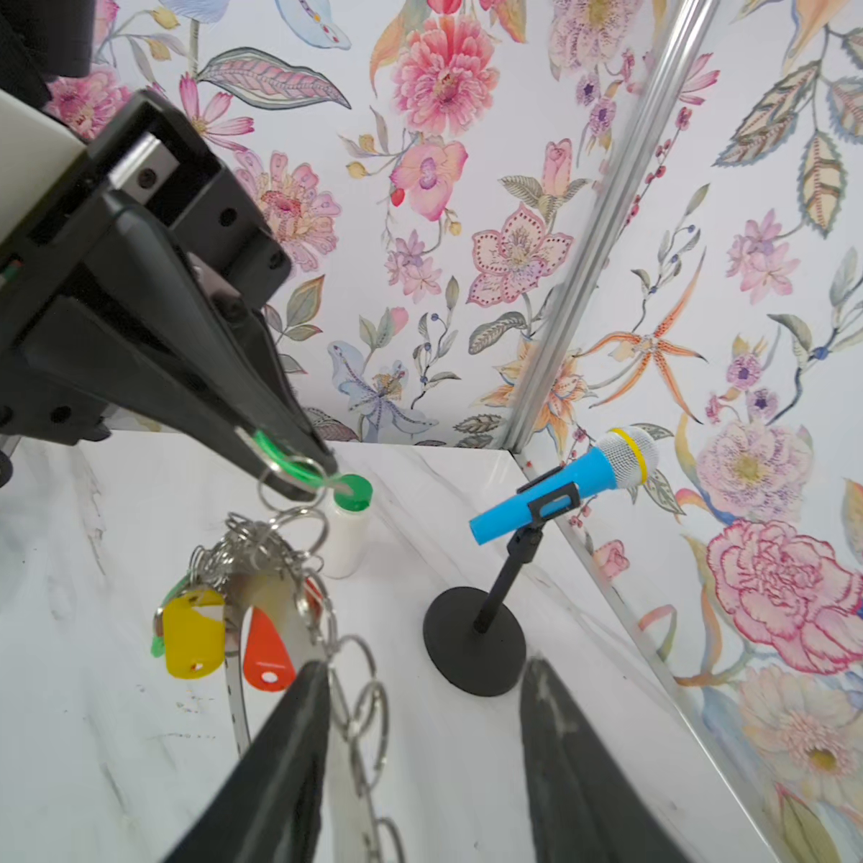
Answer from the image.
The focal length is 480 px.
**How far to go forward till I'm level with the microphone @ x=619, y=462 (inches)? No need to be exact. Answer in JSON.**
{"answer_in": 11}

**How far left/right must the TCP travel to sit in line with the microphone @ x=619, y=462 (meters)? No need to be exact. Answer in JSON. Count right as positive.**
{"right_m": 0.17}

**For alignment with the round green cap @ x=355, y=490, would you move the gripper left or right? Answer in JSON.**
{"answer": "left"}

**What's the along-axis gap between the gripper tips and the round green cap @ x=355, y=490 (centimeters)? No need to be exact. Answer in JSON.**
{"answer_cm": 36}

